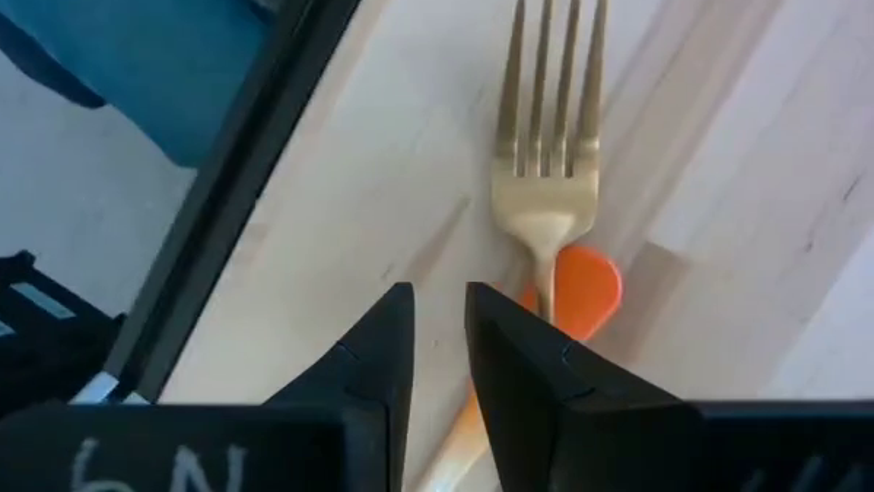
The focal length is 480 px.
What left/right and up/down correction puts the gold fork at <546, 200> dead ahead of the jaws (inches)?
1.0 inches right and 0.7 inches up
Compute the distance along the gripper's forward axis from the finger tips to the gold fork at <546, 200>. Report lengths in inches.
about 0.8 inches
